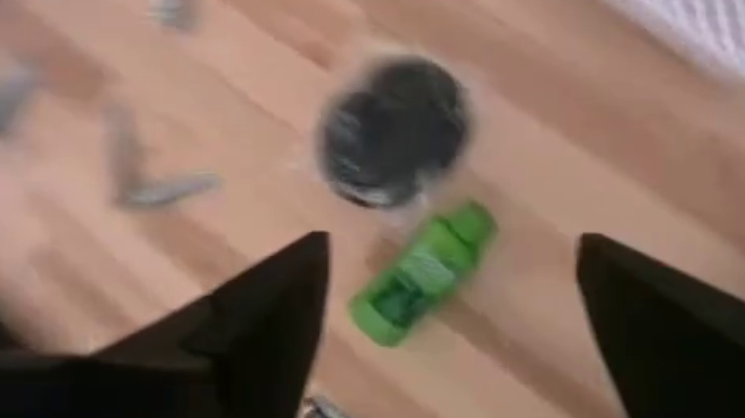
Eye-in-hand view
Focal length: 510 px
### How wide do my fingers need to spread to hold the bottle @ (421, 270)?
0.036 metres.

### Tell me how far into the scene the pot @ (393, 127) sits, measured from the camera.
0.304 metres.

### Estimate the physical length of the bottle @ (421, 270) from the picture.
0.101 metres.

